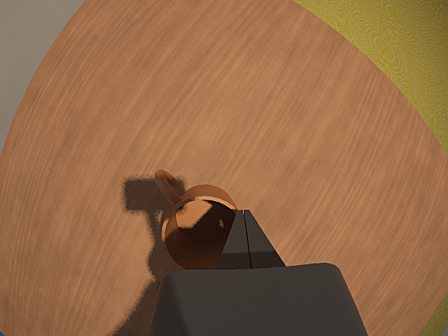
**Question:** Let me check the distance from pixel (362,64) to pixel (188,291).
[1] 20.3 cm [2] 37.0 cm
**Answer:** 2

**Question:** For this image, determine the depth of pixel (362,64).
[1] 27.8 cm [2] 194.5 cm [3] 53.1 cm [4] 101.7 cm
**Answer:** 1

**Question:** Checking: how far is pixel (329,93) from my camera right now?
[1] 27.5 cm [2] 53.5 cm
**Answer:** 1

